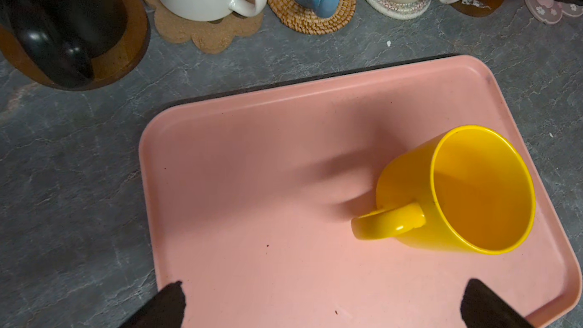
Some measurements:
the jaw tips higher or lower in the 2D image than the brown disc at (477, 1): lower
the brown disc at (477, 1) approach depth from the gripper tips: 34.7 centimetres
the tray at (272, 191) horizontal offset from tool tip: 4.3 centimetres left
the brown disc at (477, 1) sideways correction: 21.0 centimetres right
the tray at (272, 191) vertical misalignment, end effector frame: 6.7 centimetres down
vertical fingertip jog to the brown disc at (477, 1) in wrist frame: 6.7 centimetres up
